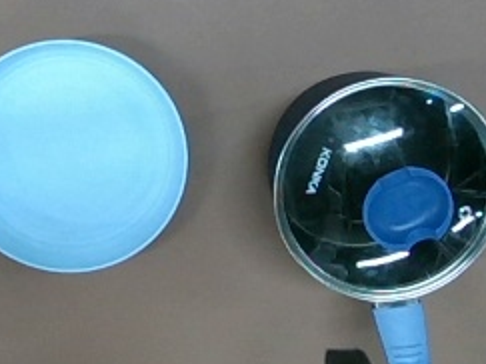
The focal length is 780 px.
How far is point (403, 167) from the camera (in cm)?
55.4
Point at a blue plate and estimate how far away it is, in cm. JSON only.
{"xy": [67, 157], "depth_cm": 65.6}
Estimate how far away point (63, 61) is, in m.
0.642
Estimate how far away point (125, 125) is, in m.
0.651
